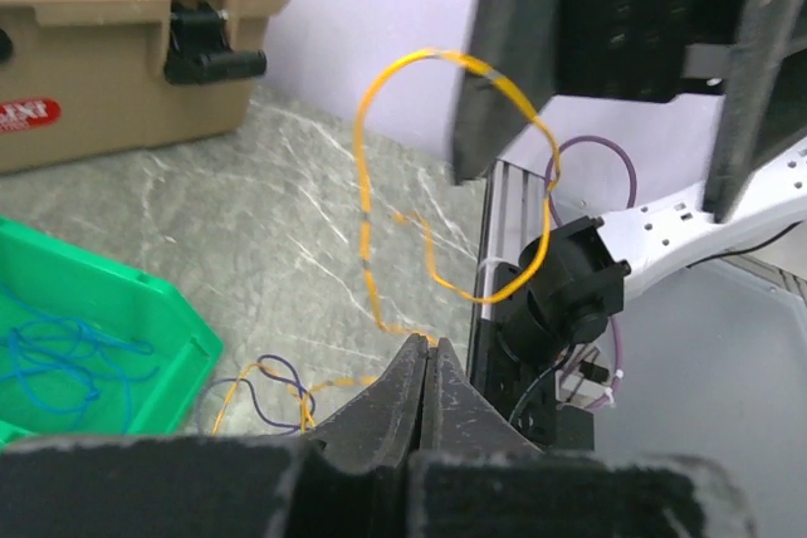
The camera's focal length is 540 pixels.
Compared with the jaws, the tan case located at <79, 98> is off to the left.
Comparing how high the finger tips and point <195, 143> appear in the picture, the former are lower.
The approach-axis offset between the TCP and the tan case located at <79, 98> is 29 cm.
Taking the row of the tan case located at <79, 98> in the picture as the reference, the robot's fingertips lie below it.
